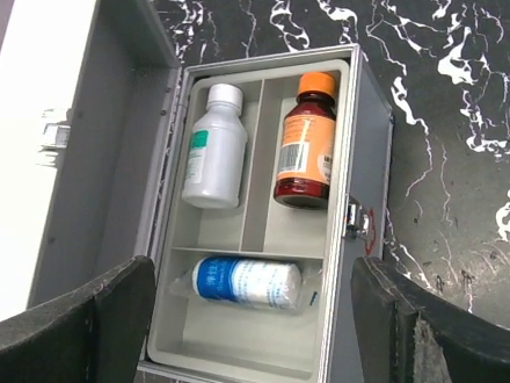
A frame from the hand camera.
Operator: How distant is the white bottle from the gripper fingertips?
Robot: About 23.9 centimetres.
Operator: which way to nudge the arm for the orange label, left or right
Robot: Right.
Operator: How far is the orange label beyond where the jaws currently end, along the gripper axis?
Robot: About 15.9 centimetres.
